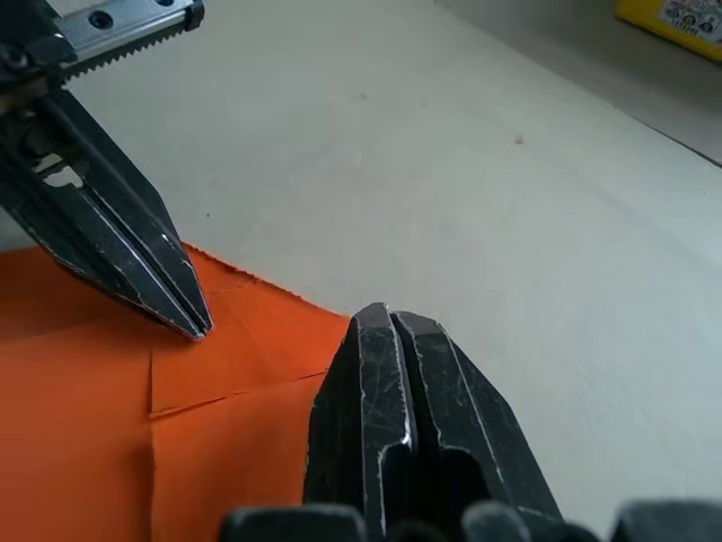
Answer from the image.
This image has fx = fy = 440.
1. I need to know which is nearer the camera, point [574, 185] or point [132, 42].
Point [132, 42].
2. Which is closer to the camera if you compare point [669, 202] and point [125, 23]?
Point [125, 23].
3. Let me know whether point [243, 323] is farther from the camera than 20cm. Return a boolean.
False
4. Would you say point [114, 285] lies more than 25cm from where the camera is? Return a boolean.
False
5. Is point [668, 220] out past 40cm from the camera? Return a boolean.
False
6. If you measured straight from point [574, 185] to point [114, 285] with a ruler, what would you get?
About 15.7cm.
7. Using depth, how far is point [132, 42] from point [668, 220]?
About 18.2cm.
